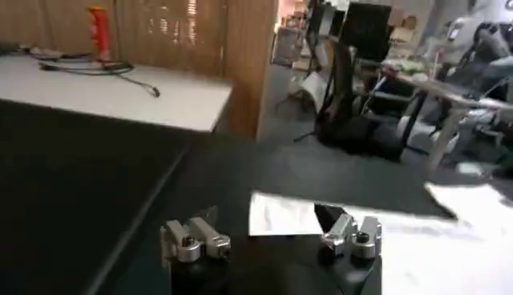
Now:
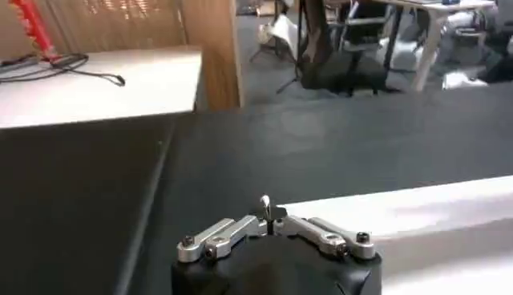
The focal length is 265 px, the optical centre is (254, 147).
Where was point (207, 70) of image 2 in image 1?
[233, 104]
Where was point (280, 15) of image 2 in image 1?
[313, 72]
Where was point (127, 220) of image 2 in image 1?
[129, 208]
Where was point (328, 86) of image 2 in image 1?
[343, 146]
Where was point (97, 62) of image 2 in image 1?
[140, 73]
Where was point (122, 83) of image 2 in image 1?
[156, 95]
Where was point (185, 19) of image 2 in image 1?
[225, 56]
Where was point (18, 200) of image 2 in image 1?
[42, 167]
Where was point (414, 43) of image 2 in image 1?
[433, 127]
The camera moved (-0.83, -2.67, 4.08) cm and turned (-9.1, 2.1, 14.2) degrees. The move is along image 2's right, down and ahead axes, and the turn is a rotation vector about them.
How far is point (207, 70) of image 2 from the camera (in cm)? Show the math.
In image 1: (233, 104)
Lens distortion: small
Without the rotation = (233, 104) rotated by (9.1, -2.1, -14.2) degrees = (207, 68)
Parallax in y = 68 - 70 = -2 px, too small to triangulate
Estimated depth: about 113.7 cm
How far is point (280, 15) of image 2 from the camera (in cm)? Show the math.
In image 1: (313, 72)
Lens distortion: small
Without the rotation = (313, 72) rotated by (9.1, -2.1, -14.2) degrees = (280, 13)
Parallax in y = 13 - 15 = -2 px, too small to triangulate
Estimated depth: about 337.5 cm
